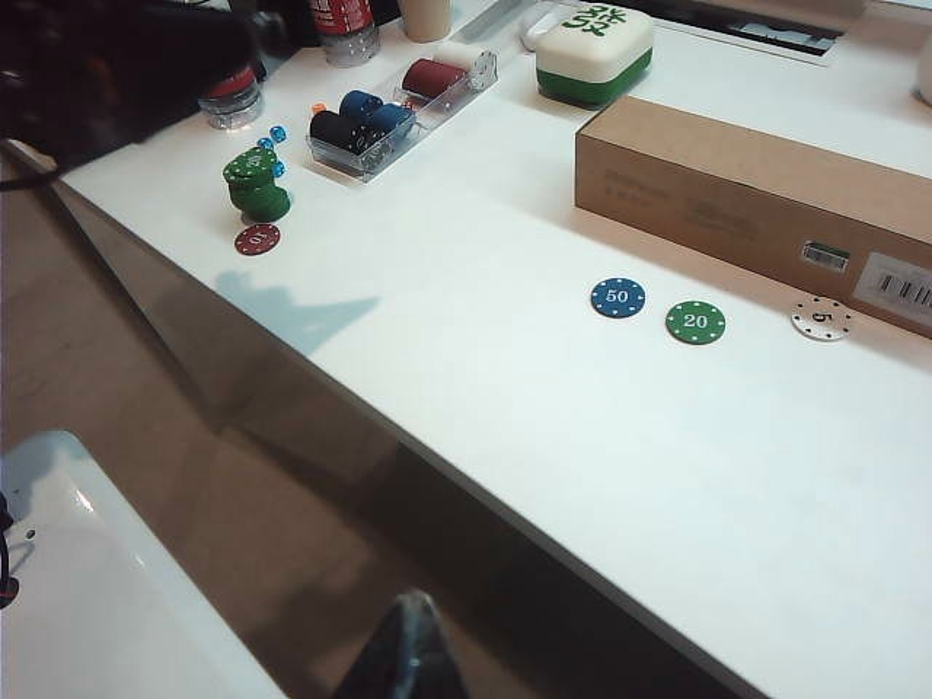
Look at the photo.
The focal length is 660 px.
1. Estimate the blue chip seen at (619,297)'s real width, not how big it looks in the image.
Approximately 0.037 meters
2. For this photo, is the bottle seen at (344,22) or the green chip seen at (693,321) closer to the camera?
The green chip
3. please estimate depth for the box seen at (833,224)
Approximately 0.416 meters
